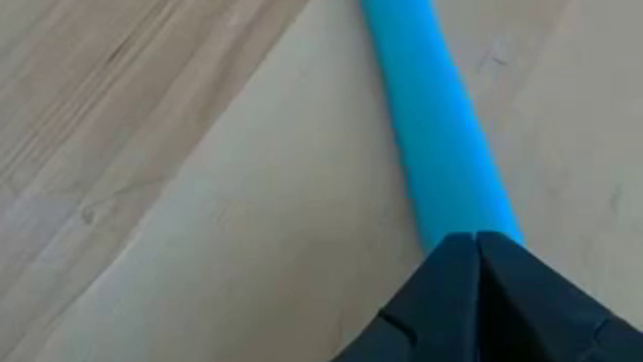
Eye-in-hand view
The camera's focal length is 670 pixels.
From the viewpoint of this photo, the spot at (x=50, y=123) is 4.5 inches away.
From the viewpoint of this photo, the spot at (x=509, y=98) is 5.1 inches away.
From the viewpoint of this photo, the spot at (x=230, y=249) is 4.5 inches away.
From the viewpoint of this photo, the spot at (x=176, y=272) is 4.4 inches away.
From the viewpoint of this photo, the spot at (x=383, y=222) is 4.7 inches away.
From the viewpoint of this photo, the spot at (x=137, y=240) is 4.4 inches away.
